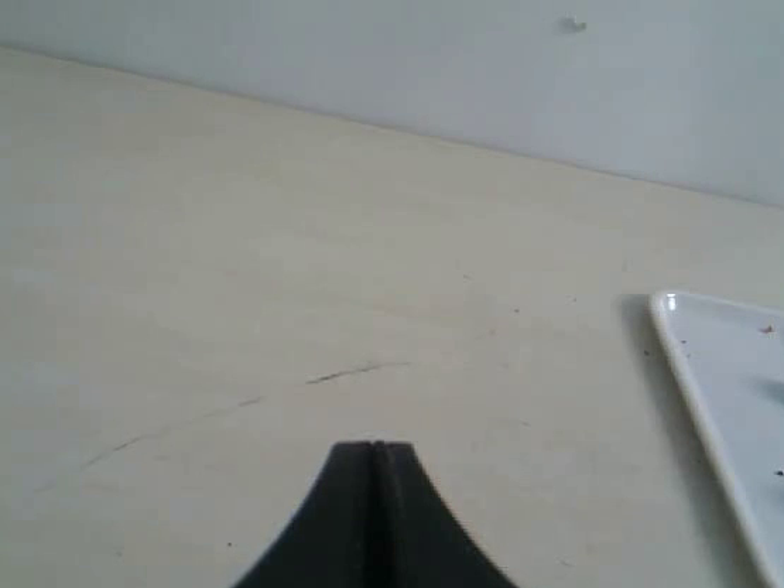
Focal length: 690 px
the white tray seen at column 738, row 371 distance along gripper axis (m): 0.329
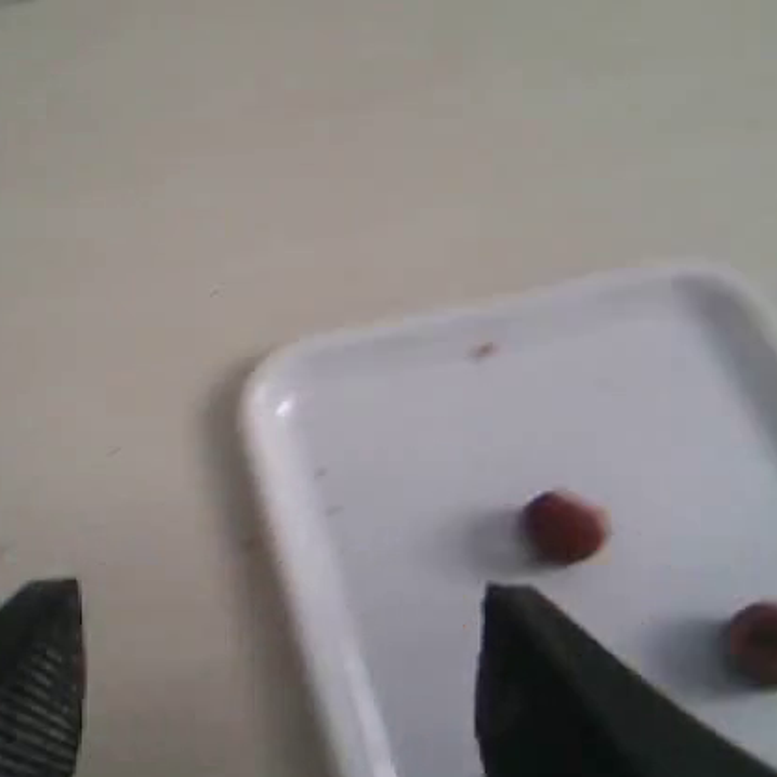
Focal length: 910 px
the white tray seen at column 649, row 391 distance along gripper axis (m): 0.222
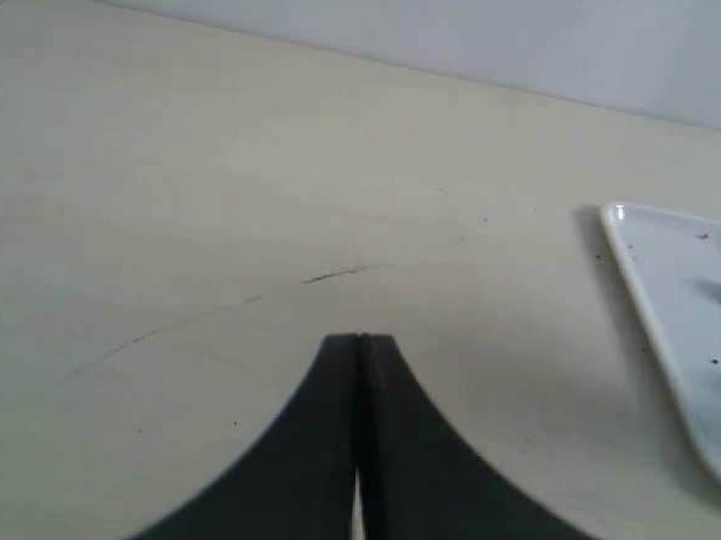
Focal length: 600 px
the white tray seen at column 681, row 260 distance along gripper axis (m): 0.345
